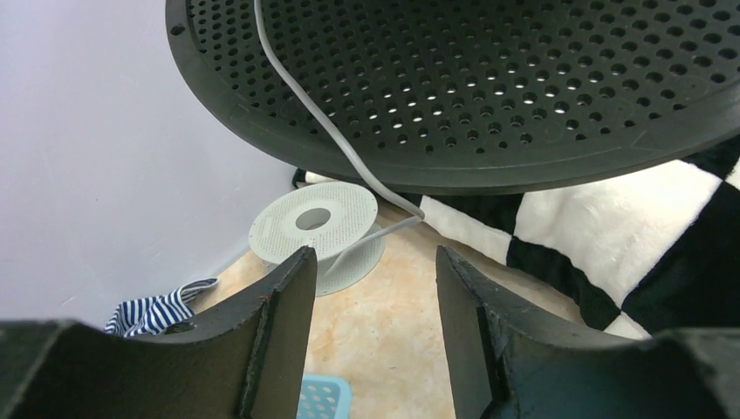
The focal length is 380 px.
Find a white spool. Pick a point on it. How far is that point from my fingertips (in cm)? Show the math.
Where the fingertips would meet: at (376, 258), depth ≈ 14.9 cm
White spool: at (322, 216), depth ≈ 59.1 cm
Ahead = object depth - fingertip depth = 59.1 - 14.9 = 44.2 cm
Right of the fingertips ≈ -8.4 cm
Down from the fingertips ≈ -0.9 cm
Straight-line distance = sqrt(ahead^2 + right^2 + down^2) = sqrt(44.2^2 + (-8.4)^2 + (-0.9)^2) = 45.0 cm
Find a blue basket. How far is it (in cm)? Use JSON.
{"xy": [325, 401], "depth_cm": 35.1}
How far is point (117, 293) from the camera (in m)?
0.53
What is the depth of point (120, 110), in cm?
49.3
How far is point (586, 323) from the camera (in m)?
0.39
